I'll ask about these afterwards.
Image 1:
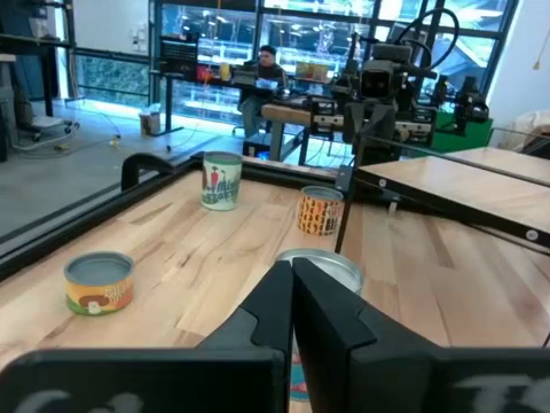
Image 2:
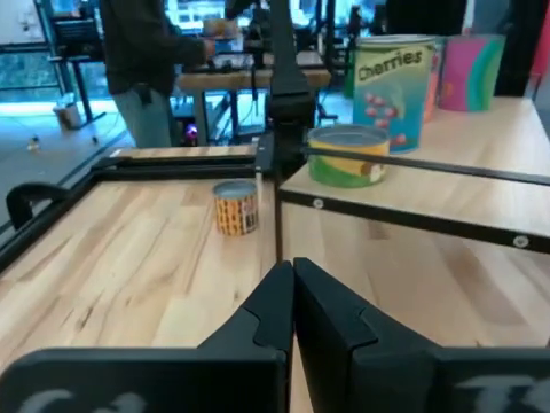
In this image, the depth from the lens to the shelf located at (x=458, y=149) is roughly 0.361 m.
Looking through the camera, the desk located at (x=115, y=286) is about 0.412 m away.
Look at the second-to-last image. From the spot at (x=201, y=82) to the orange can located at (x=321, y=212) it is 3.645 m.
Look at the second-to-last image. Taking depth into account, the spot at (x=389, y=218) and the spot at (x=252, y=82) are 2.419 m apart.
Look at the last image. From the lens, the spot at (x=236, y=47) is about 2.075 m away.
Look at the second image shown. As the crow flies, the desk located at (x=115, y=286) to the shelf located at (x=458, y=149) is 0.388 m.
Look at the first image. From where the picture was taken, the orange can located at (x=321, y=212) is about 0.556 m away.
